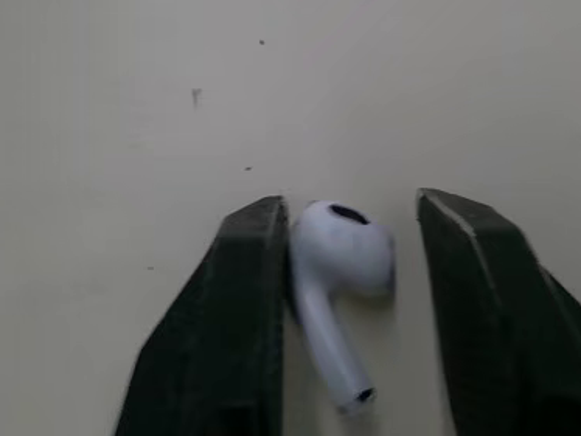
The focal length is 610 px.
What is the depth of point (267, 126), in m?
0.107
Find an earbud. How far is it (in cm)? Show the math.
Location: (339, 250)
Edges: (341, 205), (341, 410)
Size in pixels = 410 − 205 = 205 px
Real size ≈ 3.0 cm
Distance = focal length × real size / size in pixels = 610 × 3.0 / 205 = 8.9 cm
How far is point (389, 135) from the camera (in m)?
0.106
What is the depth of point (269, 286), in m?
0.074
